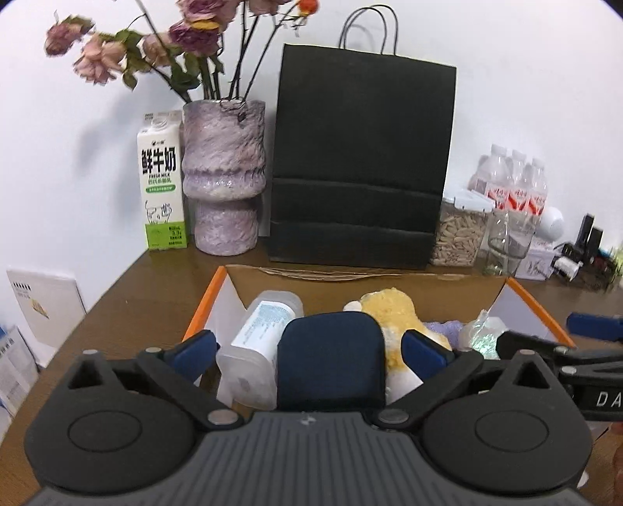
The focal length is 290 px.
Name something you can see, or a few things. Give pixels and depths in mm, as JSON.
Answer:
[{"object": "cardboard box", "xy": [352, 278], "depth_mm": 286}, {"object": "navy case", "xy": [330, 360], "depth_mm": 178}, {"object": "milk carton", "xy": [162, 181], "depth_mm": 410}, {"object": "translucent white bottle", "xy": [259, 346], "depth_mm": 193}]

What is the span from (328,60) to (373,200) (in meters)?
0.21

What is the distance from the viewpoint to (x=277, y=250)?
1.445 ft

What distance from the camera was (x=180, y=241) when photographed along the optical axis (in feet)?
1.52

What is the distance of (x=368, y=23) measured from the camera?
1.220 feet

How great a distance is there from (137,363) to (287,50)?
0.40m

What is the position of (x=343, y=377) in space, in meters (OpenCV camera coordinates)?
(0.021, 0.071, 0.166)

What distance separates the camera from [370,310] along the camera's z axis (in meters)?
0.21

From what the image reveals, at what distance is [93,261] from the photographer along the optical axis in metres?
0.58

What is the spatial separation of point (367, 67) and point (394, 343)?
35.1cm

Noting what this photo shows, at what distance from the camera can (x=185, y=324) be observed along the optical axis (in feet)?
0.99

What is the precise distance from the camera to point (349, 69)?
0.33m

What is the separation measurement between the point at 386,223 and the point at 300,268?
146 millimetres

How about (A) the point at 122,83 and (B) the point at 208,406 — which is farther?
(A) the point at 122,83

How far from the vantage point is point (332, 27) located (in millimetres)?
377

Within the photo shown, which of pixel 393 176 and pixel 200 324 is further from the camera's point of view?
pixel 393 176

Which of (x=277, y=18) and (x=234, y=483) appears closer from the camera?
(x=234, y=483)

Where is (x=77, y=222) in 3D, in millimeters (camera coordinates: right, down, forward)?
(-562, -94, 536)
